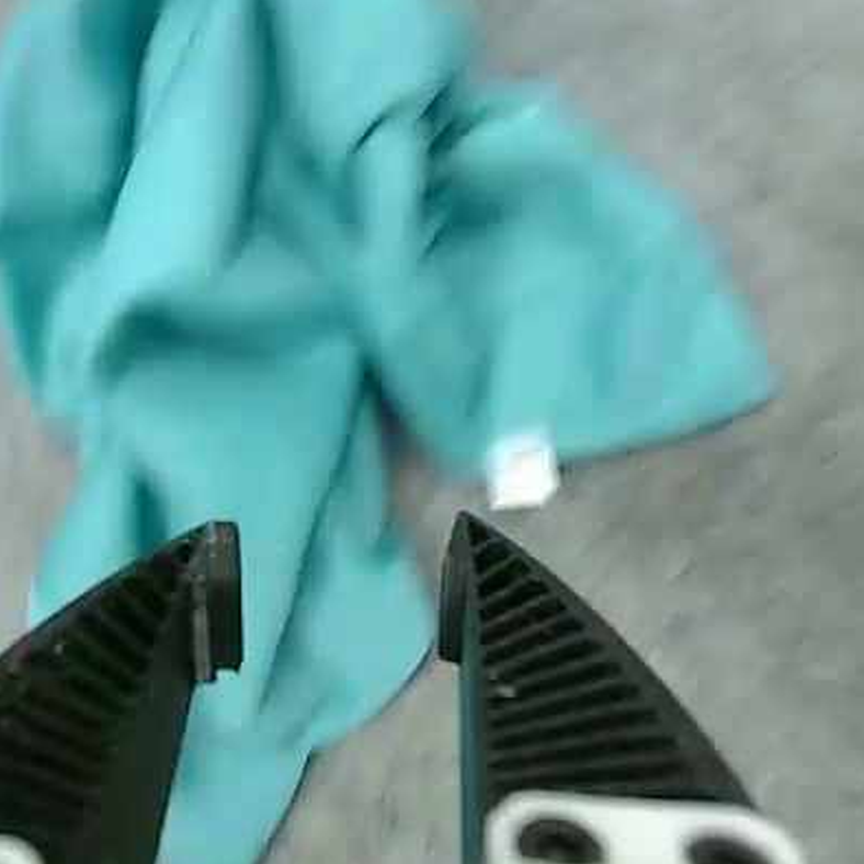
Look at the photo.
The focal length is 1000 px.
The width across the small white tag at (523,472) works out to 1.7 cm.
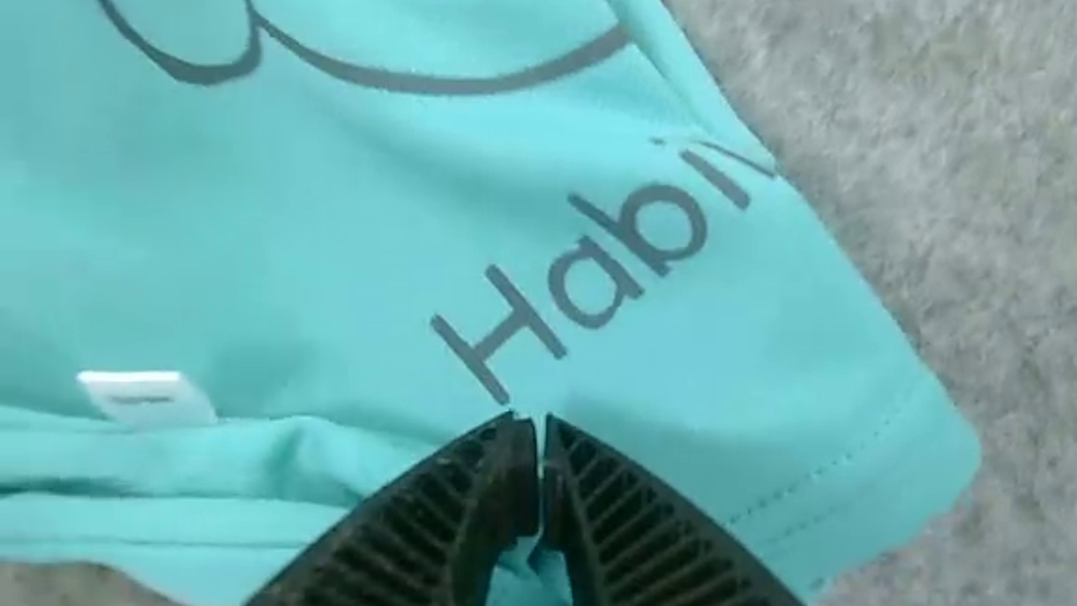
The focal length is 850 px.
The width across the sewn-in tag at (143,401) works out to 1.0 cm.
